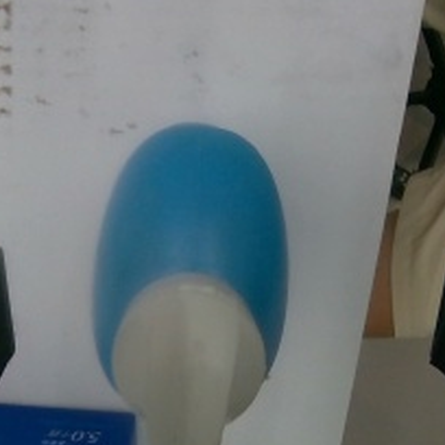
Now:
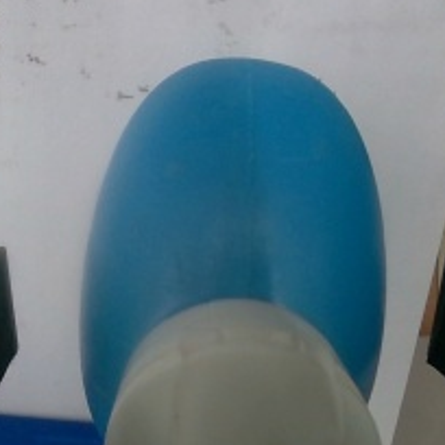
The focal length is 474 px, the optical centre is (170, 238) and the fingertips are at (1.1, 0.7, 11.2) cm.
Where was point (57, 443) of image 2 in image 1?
[57, 426]
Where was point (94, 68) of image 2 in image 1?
[91, 108]
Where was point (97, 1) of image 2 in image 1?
[94, 55]
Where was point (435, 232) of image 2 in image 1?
[372, 248]
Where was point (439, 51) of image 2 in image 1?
[372, 94]
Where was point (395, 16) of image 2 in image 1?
[334, 68]
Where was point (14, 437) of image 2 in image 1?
[19, 420]
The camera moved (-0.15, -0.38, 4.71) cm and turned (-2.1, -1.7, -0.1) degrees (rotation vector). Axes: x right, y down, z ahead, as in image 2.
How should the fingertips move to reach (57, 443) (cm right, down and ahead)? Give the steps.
Match in image 1: (57, 426)
Lens distortion: small
Without the rotation = (57, 426) rotated by (2.1, 1.7, 0.1) degrees = (73, 405)
Shift in y = 405 - 443 = -38 px
Pixels from centre = 405 - 238 = 167 px
Depth = (focal length * move down - pixels from centre * move ahead) / shift = (474 * (-0.38) - 167 * 4.71) / (-38) = (-180.12 - 786.57) / (-38) = -966.69 / (-38) = 25.4 cm
Right of the camera = (x - centre x) * depth / focal length = (57 - 170) * 25.4 / 474 = -6.1 cm
Down from the camera = (y - centre y) * depth / focal length = (443 - 238) * 25.4 / 474 = 11.0 cm
From the fingertips = (right, down, depth) - fingertips = (-6.1, 11.0, 25.4) - (1.1, 0.7, 11.2) = (-7.2, 10.3, 14.2) cm
Would the fingertips close on that exact spot? no
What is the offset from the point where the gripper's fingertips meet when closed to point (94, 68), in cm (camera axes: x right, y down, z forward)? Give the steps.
Match in image 1: (91, 108)
Lens distortion: small
Without the rotation = (91, 108) rotated by (2.1, 1.7, 0.1) degrees = (105, 90)
Shift in y = 90 - 68 = 22 px
Pixels from centre = 90 - 238 = -148 px
Depth = (focal length * move down - pixels from centre * move ahead) / shift = (474 * (-0.38) - (-148) * 4.71) / 22 = (-180.12 - (-697.08)) / 22 = 516.96 / 22 = 23.5 cm
Right of the camera = (x - centre x) * depth / focal length = (94 - 170) * 23.5 / 474 = -3.8 cm
Down from the camera = (y - centre y) * depth / focal length = (68 - 238) * 23.5 / 474 = -8.4 cm
From the fingertips = (right, down, depth) - fingertips = (-3.8, -8.4, 23.5) - (1.1, 0.7, 11.2) = (-4.9, -9.1, 12.3) cm
Would the fingertips close on that exact spot? no
